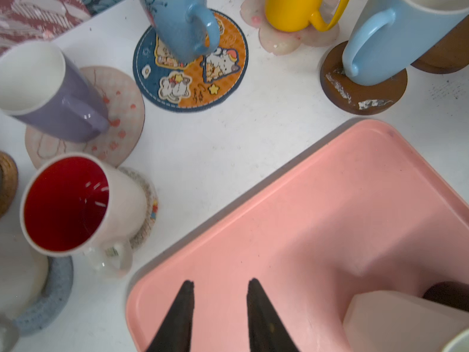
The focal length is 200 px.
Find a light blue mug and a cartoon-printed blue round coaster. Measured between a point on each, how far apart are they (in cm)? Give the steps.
Light blue mug: at (399, 27), depth ≈ 18.5 cm
Cartoon-printed blue round coaster: at (182, 87), depth ≈ 29.7 cm
Offset across the image ≈ 22.3 cm
Depth offset = 29.7 - 18.5 = 11.2 cm
Straight-line distance = sqrt(offset across the image^2 + depth offset^2) = sqrt(22.3^2 + 11.2^2) = 25.0 cm
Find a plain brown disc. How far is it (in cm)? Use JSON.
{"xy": [358, 99], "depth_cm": 26.4}
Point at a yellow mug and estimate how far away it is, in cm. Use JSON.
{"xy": [290, 15], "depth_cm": 27.7}
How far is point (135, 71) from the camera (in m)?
0.310
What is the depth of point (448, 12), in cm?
16.6
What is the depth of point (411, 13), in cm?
17.3
